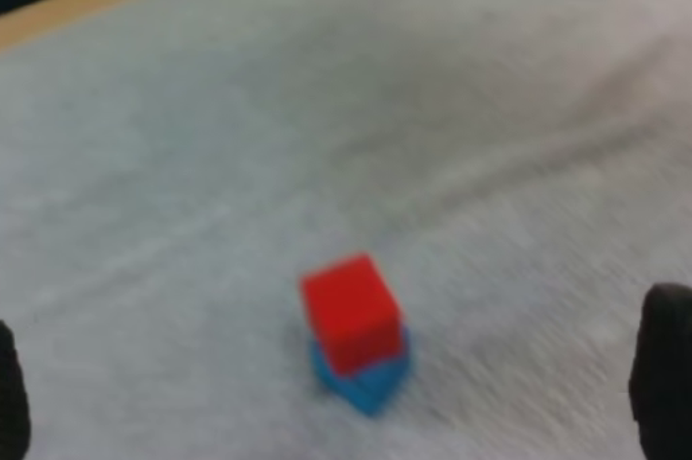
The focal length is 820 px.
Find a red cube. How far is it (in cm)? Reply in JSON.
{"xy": [350, 312], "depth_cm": 38.8}
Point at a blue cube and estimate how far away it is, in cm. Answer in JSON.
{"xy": [366, 378], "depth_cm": 40.3}
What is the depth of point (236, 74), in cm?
58.9
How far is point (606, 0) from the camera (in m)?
0.601
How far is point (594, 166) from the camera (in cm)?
49.0
